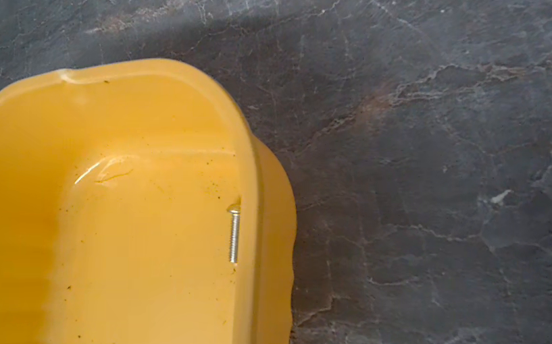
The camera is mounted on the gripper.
The box at [7, 272] lies at roughly twenty-three centimetres from the camera.
Relative to the camera, point [48, 175] sits at a depth of twenty-four centimetres.
The camera is separated from point [427, 60] by nineteen centimetres.
Along the camera's viewing axis, point [123, 321] is twenty-two centimetres out.
